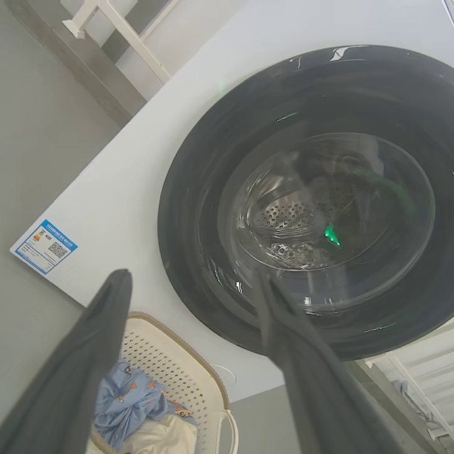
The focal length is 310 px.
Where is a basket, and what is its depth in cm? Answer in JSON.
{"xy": [157, 352], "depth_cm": 60.2}
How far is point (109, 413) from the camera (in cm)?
49.5
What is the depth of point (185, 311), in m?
0.58
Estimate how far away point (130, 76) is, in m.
1.21
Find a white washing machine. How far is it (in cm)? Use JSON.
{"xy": [333, 158], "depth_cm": 42.9}
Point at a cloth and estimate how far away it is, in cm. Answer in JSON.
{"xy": [168, 436], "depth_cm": 52.8}
